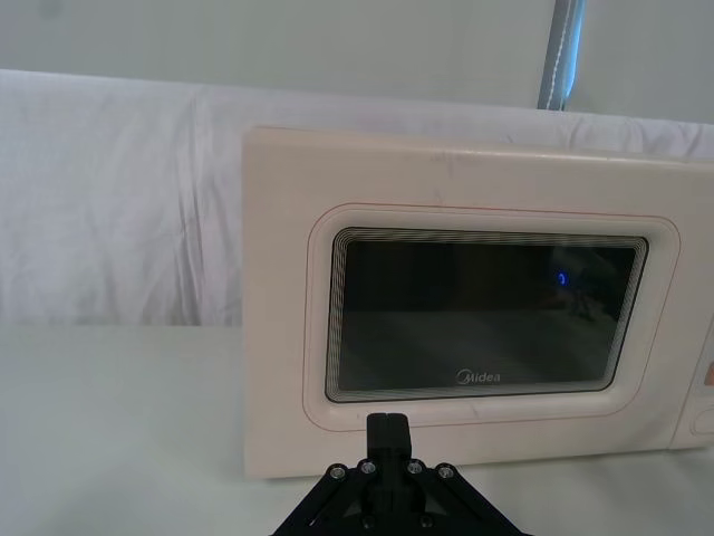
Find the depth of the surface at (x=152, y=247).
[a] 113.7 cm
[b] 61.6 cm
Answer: b
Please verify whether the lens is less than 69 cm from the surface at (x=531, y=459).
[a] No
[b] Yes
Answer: b
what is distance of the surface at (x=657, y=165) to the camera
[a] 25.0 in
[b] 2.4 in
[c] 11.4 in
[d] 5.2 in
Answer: c
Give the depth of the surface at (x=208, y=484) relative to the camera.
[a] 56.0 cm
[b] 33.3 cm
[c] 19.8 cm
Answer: b
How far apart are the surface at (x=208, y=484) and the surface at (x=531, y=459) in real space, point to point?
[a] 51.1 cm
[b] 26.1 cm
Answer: b
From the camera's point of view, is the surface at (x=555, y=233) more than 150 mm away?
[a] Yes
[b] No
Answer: a
